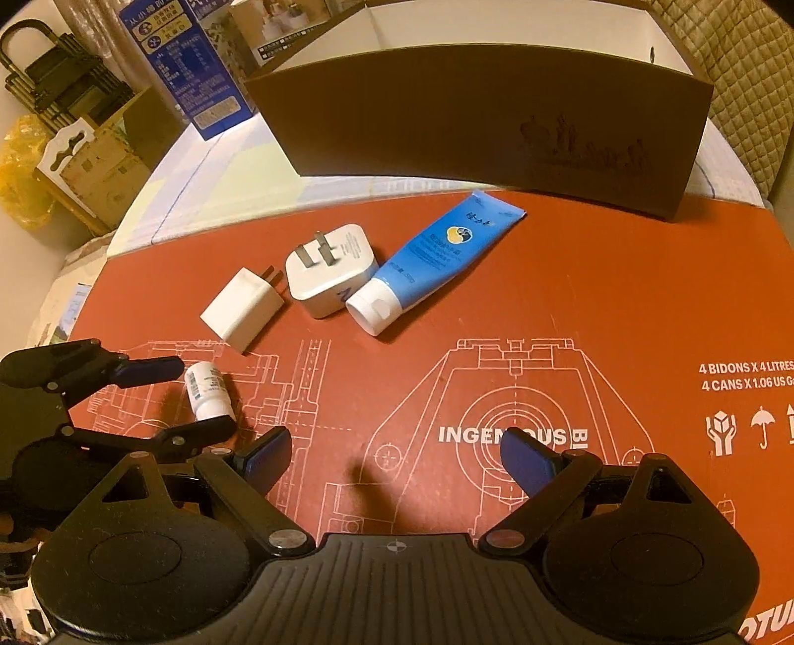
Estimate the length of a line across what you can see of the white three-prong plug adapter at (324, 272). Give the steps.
Real size: about 5.9 cm
Edge pixels: (289, 290), (372, 250)
Apparent size = sqrt((372 - 289)^2 + (290 - 250)^2) = 92 px
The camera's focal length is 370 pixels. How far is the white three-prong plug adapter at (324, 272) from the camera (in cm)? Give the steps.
Depth = focal length * real size / apparent size = 370 * 5.9 / 92 = 23.7 cm
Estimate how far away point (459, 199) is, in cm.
26.4
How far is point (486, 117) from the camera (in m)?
0.204
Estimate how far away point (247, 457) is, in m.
0.095
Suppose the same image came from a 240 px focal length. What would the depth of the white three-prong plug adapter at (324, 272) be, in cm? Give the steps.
Depth = focal length * real size / apparent size = 240 * 5.9 / 92 = 15.4 cm
